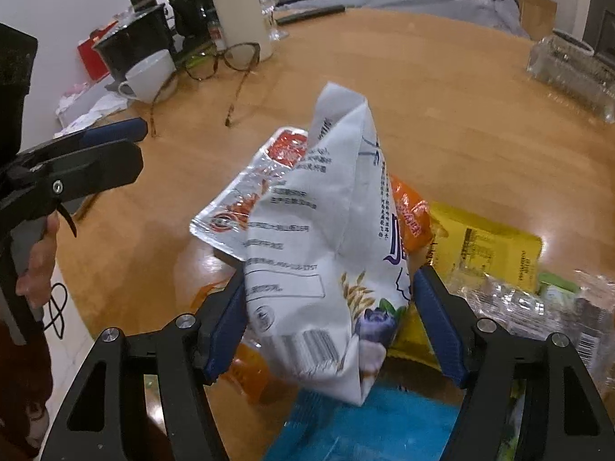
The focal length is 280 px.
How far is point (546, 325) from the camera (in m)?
0.096
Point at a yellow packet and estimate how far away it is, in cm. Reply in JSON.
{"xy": [482, 251], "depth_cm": 14.0}
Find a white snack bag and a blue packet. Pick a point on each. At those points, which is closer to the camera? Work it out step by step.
White snack bag: pixel (329, 233), depth ≈ 10.6 cm
Blue packet: pixel (370, 431), depth ≈ 7.5 cm
Depths: 7.5 < 10.6
Closer: blue packet
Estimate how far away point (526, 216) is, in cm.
16.9
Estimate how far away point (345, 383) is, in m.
0.078
